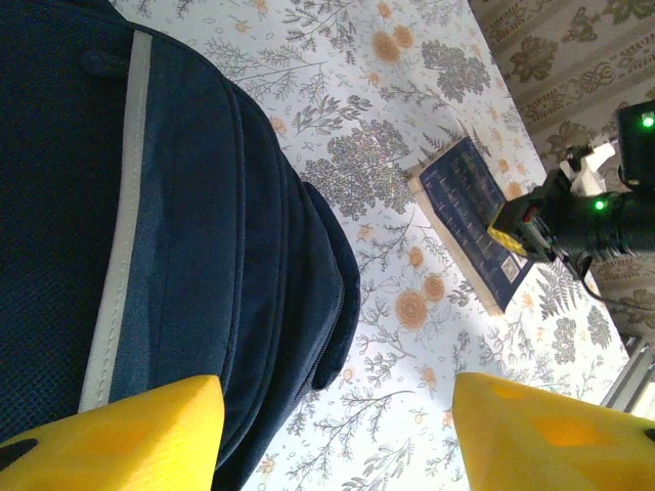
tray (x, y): not in this picture
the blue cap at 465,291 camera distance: blue cap not visible
3D distance between the backpack at 185,235 and point 66,199: 52mm
